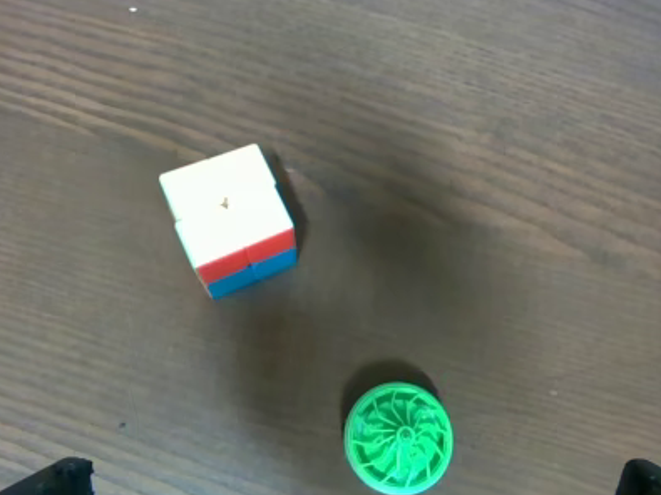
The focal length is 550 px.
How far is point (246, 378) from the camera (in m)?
0.279
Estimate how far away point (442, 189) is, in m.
0.323
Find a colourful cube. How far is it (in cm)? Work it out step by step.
Pixel: (230, 211)
Endpoints: (181, 239), (280, 198)
Apparent span = √((280 − 181)² + (239 − 198)²) = 107 px
True span ≈ 4.8 cm
Distance = focal length × true span / apparent span = 550 × 4.8 / 107 = 24.7 cm
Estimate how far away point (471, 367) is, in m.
0.294
